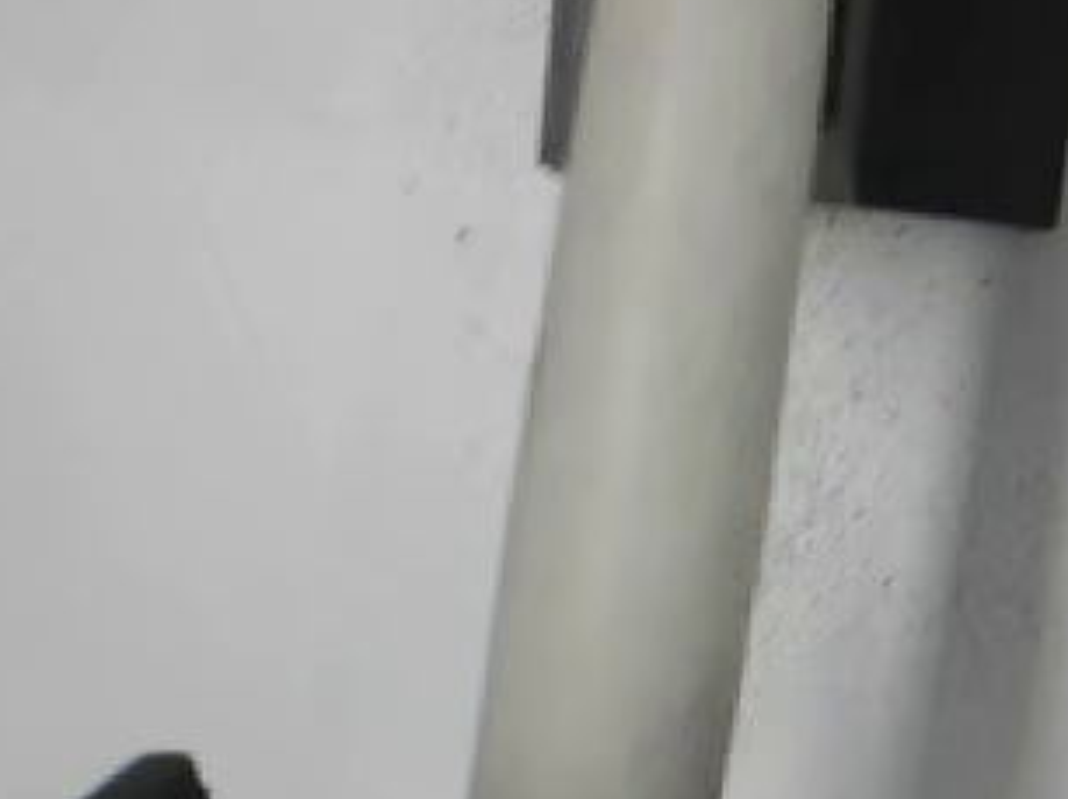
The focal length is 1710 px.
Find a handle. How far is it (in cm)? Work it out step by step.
Position in the image: (643, 479)
Opposite edges: (536, 371), (778, 409)
Apparent span = √((778 − 536)² + (409 − 371)²) = 245 px
True span ≈ 1.7 cm
Depth = focal length × true span ÷ apparent span = 1710 × 1.7 ÷ 245 = 11.9 cm
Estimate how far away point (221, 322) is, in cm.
26.7
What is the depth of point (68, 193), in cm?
26.7
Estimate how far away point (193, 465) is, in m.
0.27
